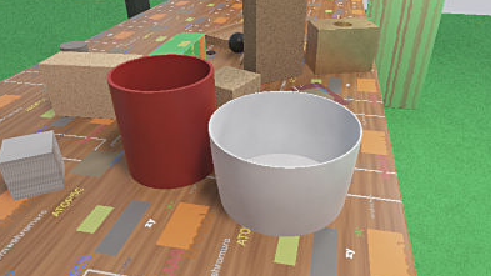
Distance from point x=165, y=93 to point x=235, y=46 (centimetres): 40.7cm
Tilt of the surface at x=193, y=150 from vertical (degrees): 1°
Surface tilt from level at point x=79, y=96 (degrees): 90°
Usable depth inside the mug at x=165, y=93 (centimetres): 10.2cm
